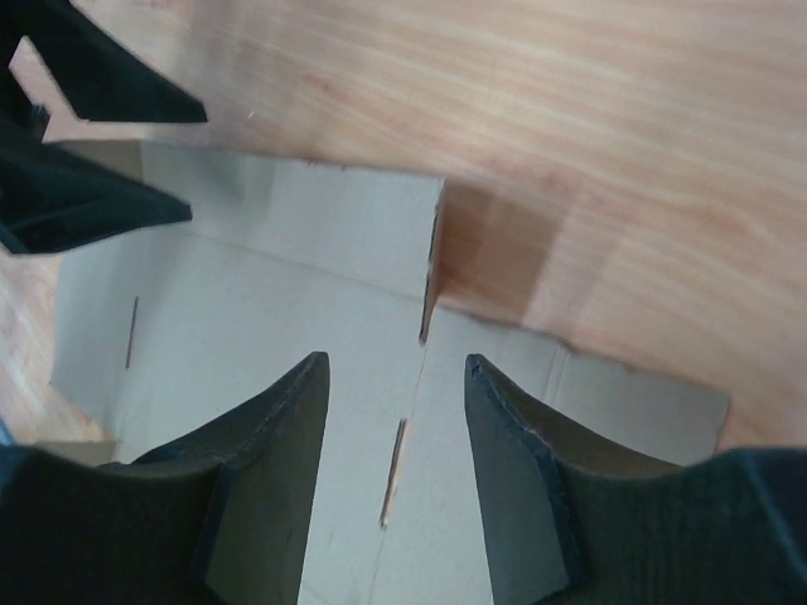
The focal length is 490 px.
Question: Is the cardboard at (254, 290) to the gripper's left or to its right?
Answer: I'm going with left.

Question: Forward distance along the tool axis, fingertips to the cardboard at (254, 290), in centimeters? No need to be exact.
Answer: 12 centimeters along the approach axis.

